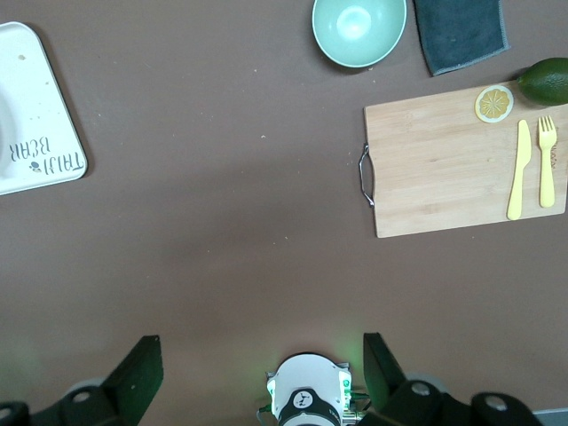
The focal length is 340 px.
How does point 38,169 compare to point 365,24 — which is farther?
point 38,169

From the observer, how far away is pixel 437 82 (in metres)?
0.558

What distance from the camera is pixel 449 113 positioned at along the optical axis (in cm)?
56.1

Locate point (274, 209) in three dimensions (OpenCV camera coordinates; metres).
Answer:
(-0.021, -0.008, 0.641)

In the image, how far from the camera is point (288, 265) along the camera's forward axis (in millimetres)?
675

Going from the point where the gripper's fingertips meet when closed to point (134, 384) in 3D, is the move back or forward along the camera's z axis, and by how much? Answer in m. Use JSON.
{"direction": "back", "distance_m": 0.042}

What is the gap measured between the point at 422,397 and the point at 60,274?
2.633ft

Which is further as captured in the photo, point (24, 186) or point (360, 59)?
point (24, 186)

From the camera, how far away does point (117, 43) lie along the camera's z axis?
1.859ft

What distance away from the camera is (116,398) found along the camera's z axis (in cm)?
11.2

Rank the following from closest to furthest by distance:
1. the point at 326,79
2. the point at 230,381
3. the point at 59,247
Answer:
the point at 326,79 → the point at 59,247 → the point at 230,381

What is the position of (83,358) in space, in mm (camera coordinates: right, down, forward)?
(-463, 329, 779)

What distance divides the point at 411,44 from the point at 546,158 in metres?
0.297

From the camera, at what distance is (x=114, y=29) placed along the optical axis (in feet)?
1.838

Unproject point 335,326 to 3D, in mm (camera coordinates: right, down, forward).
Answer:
(104, 232, 712)

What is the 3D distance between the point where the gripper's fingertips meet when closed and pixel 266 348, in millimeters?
622

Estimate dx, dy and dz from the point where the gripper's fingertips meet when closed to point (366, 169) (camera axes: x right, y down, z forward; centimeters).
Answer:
(15.3, -13.8, 44.1)

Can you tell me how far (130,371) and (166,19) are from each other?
58.6 centimetres

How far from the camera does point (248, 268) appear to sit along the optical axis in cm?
68.3

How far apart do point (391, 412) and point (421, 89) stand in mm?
571

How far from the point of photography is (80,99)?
1.966 feet

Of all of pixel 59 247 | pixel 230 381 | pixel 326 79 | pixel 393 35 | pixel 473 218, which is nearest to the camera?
pixel 393 35

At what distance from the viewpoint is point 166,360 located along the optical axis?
0.767 metres

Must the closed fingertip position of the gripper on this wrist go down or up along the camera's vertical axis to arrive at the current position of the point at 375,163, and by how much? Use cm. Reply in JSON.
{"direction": "up", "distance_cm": 14.8}

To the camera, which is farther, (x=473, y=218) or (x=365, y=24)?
(x=473, y=218)

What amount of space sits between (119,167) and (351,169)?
1.398 feet

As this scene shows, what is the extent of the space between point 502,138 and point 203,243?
56.4 cm
